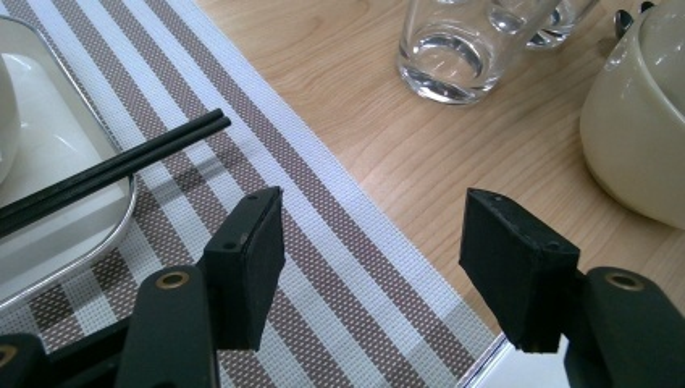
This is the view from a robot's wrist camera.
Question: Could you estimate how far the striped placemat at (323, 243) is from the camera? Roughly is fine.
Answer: 16cm

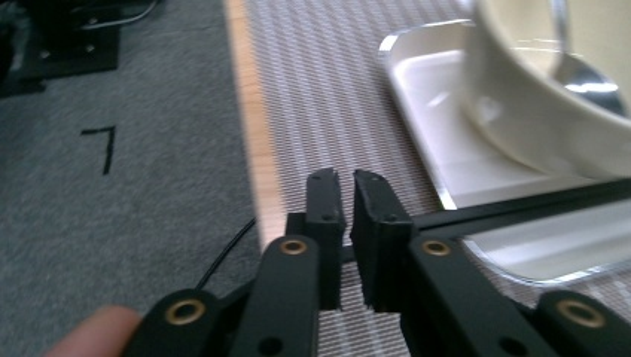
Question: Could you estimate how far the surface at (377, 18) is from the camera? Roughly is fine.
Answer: 22cm

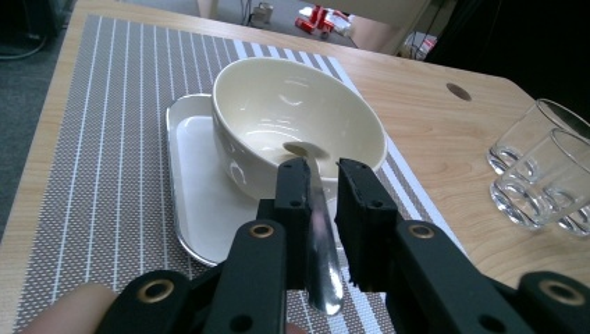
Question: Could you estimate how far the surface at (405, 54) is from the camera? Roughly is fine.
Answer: 212cm

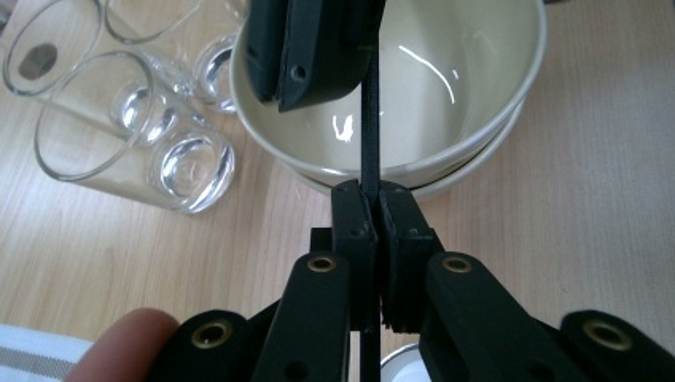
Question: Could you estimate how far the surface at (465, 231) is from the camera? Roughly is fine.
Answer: 19cm

